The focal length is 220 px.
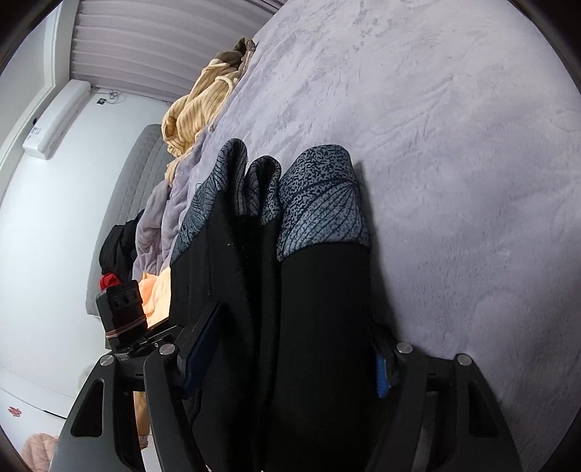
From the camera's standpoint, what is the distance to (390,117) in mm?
89

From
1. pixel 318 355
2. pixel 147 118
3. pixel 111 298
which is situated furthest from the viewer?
pixel 147 118

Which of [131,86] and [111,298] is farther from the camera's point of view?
[131,86]

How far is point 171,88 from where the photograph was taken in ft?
5.146

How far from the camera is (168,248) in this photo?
795 millimetres

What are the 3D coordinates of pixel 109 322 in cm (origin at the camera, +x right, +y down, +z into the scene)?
(-23.0, 9.7, 21.5)

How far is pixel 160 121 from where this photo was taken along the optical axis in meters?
1.737

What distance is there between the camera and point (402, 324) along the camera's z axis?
0.222 ft

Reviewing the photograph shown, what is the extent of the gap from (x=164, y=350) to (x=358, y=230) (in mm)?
89

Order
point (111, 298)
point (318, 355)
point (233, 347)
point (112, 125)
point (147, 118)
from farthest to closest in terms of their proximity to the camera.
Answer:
point (147, 118) > point (112, 125) > point (111, 298) > point (233, 347) > point (318, 355)

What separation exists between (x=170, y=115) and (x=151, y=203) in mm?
416

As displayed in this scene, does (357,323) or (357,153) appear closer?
(357,323)

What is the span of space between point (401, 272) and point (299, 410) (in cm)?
6.0

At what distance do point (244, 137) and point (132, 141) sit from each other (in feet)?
6.554

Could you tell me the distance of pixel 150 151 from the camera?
146.0 centimetres

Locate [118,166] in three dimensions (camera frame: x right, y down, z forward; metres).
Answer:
(-1.414, -0.705, 1.427)

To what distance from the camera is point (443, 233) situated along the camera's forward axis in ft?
0.200

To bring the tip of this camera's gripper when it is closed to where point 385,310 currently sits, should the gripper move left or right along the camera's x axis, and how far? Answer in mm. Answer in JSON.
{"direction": "right", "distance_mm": 37}

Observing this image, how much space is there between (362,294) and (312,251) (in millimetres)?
25

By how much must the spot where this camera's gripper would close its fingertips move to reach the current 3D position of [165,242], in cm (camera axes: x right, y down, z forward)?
(-47.2, -6.0, 66.4)

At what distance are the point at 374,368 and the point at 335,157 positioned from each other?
0.295ft

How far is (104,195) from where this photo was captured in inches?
51.96

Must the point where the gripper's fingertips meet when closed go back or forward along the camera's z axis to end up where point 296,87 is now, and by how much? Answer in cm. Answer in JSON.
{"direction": "forward", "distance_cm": 6.5}

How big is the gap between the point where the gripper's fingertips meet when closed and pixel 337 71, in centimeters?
18.6

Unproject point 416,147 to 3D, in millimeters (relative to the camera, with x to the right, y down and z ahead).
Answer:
(55, -42, 75)

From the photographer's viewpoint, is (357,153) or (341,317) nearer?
(341,317)

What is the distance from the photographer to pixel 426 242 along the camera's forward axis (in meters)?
0.066
